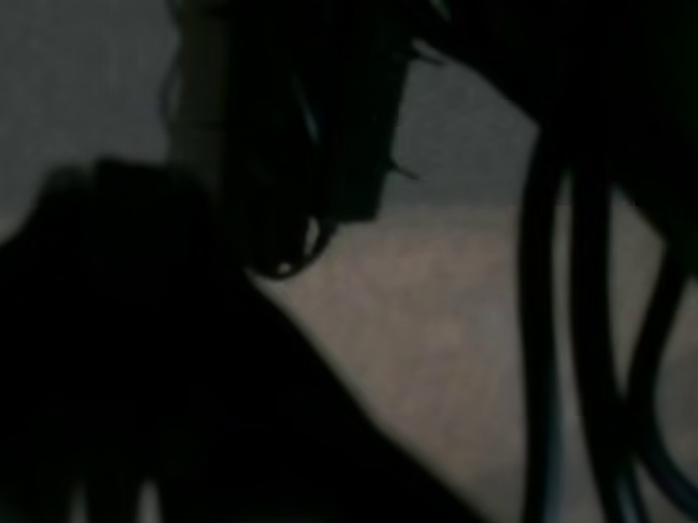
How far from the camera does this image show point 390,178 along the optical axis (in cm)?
78.9

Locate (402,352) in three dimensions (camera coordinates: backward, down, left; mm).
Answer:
(-904, 88, -45)

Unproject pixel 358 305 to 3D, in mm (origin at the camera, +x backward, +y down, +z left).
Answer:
(-857, 40, -4)

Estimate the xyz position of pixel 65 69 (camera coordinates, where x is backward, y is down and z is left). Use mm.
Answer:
(-653, -147, 213)

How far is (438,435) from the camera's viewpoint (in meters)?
0.985

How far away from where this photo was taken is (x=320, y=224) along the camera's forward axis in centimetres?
71.7

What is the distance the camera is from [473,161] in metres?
0.800

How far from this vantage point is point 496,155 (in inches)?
31.59

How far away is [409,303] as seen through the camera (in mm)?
871

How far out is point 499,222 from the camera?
0.846 m

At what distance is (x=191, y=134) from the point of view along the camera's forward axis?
716mm

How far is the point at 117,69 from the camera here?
0.665 m
